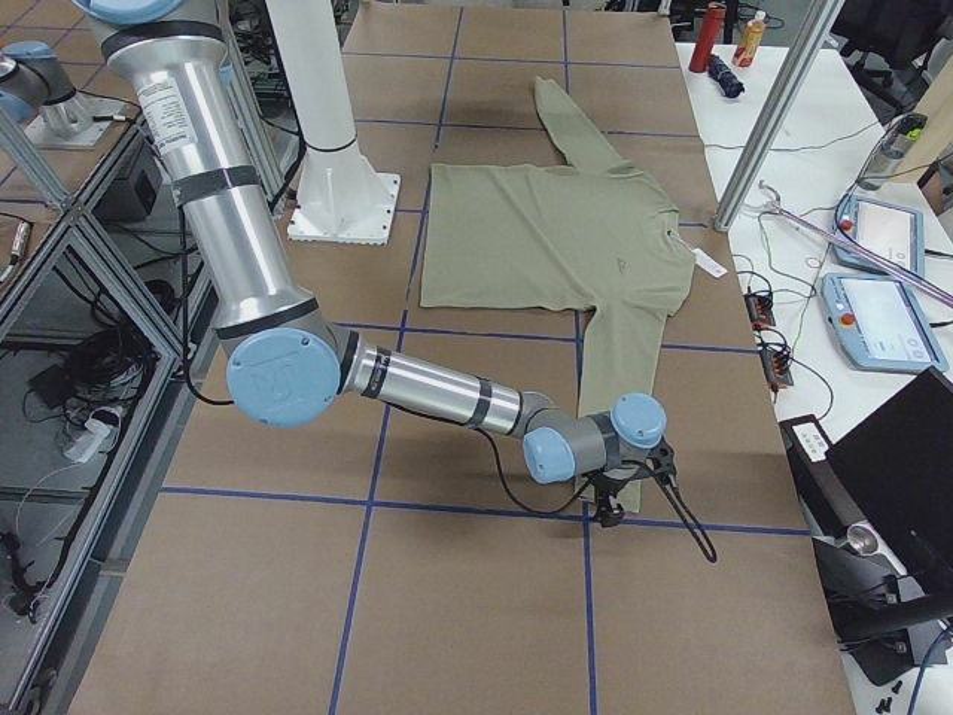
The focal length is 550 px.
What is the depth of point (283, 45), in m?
1.08
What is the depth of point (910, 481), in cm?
84.7
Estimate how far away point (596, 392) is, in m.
1.16
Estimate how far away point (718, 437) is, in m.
1.10
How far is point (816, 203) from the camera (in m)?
1.66
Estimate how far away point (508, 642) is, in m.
0.89
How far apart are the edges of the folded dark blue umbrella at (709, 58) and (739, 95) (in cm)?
23.0
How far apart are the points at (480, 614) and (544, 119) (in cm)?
142.6
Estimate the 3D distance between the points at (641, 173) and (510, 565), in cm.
114.5
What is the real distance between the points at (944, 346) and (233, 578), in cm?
166.5
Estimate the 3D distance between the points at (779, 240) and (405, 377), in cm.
128.6
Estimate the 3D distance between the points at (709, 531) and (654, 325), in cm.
46.4
